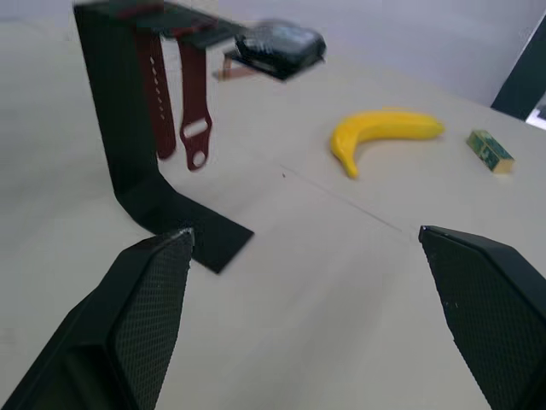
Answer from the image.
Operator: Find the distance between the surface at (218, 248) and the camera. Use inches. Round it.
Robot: 11 in.
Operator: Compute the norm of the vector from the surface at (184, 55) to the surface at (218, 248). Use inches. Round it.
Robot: 6 in.
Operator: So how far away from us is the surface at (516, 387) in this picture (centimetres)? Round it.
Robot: 6 cm.
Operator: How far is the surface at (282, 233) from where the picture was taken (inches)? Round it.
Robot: 12 in.
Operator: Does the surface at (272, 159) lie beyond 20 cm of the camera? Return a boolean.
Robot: True
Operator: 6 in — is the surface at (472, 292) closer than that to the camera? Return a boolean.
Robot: True
